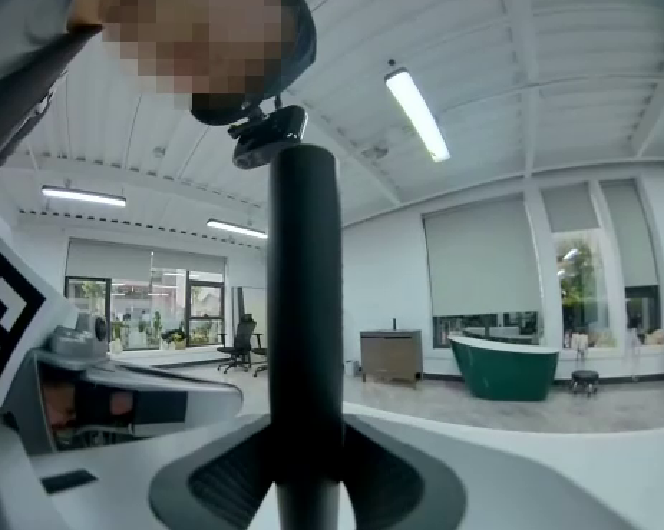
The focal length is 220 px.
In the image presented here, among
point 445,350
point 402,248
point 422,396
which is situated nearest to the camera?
point 422,396

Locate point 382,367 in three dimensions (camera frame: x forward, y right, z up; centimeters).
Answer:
(263.5, 68.9, -133.7)

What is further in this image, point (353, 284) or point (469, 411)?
point (353, 284)

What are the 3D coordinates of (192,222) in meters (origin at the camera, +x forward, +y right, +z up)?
(3.657, -2.585, 0.883)

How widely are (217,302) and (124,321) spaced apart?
6.660 feet

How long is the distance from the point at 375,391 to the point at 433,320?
4.449 ft

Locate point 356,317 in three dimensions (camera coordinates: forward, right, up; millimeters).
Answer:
(3614, 425, -885)

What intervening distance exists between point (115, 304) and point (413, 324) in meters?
5.29

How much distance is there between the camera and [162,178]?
7.579 ft

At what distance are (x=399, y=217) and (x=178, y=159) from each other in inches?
124.87

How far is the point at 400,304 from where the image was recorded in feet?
10.60

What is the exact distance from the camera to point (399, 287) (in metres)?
3.30

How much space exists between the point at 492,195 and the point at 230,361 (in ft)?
17.63

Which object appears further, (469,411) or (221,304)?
(221,304)

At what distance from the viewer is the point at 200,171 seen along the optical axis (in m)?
2.39

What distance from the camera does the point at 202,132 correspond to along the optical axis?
6.111ft

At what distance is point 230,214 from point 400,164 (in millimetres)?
2810

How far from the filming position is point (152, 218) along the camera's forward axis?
3.17m

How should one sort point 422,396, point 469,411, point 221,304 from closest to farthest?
point 469,411
point 422,396
point 221,304

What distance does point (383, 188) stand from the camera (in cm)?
287.8

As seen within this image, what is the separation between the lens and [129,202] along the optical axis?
2.58 metres

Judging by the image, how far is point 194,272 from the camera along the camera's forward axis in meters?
4.26
